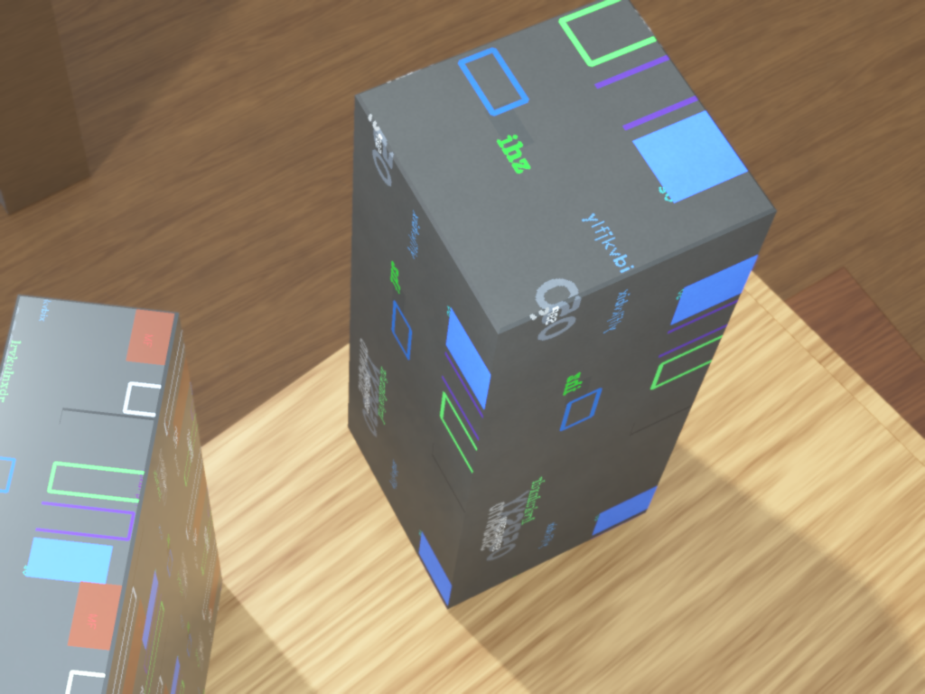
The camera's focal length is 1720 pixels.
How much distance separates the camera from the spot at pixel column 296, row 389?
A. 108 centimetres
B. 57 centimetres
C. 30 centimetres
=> B
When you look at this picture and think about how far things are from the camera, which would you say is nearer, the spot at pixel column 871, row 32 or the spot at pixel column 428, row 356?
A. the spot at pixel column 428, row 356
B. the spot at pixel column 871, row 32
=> A
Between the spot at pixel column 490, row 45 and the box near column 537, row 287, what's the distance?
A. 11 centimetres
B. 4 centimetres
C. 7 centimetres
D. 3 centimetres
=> C
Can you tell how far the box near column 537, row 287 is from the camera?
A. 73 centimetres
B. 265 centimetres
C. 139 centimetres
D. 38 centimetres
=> D
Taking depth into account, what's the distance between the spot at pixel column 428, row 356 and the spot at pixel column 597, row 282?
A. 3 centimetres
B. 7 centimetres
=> B
